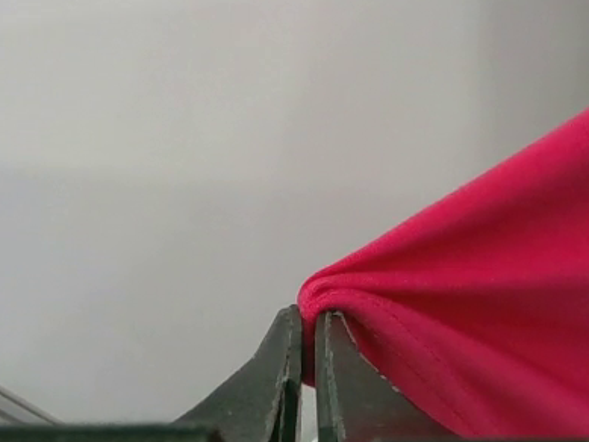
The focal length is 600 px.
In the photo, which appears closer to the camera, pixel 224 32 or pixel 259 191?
pixel 224 32

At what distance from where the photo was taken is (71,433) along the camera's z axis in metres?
0.03

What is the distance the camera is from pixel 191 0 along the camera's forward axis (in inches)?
27.09

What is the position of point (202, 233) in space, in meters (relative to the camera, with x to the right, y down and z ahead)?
(-0.119, 0.017, 0.777)

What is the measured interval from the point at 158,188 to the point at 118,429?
28.54 inches

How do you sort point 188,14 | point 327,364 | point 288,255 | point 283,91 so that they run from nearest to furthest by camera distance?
point 327,364
point 188,14
point 283,91
point 288,255

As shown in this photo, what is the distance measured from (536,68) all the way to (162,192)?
578mm

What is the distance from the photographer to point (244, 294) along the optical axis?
82.5 centimetres

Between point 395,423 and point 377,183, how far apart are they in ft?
2.56

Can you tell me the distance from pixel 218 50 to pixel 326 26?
0.14 meters

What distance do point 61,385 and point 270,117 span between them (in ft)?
1.44

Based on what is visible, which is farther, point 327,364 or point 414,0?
point 414,0

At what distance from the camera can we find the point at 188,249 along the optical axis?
77.7cm

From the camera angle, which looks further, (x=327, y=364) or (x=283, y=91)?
(x=283, y=91)

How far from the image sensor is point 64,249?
2.365 feet

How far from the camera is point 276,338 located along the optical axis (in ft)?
0.38

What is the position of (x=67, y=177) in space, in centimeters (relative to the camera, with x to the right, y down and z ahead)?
(-26.3, -5.0, 69.9)

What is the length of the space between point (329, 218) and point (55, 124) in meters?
0.37

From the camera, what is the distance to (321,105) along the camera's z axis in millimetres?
782

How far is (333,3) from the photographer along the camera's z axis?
2.446 feet

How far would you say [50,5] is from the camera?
0.64 meters

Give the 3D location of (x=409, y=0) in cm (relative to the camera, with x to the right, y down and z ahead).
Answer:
(15.1, -28.8, 78.0)

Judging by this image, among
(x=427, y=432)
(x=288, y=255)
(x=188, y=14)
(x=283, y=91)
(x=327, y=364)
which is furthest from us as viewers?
(x=288, y=255)
